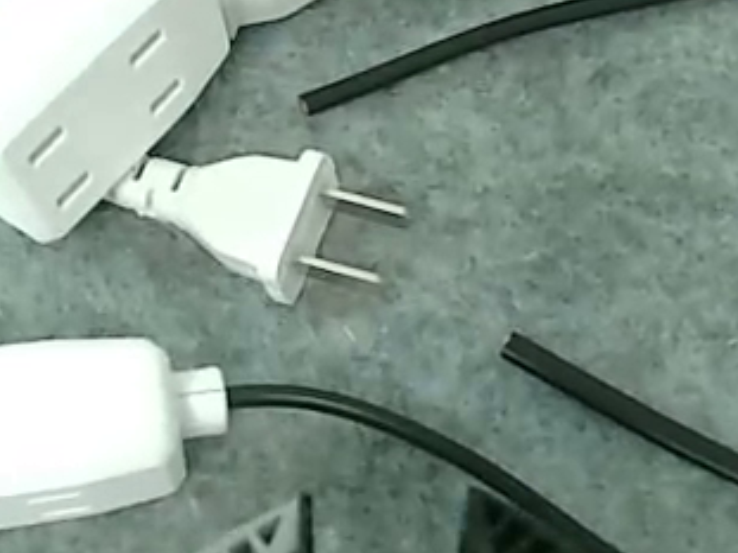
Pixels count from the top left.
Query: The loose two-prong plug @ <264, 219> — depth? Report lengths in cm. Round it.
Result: Around 18cm
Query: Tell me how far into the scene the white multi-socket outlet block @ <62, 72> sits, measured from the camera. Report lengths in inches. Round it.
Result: Around 7in
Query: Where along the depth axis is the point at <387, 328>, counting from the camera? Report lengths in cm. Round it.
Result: Around 18cm
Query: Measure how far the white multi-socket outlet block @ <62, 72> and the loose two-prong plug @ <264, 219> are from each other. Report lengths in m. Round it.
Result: Around 0.04m
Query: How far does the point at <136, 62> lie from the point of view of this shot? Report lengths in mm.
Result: Around 174mm
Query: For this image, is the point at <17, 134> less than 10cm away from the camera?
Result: No
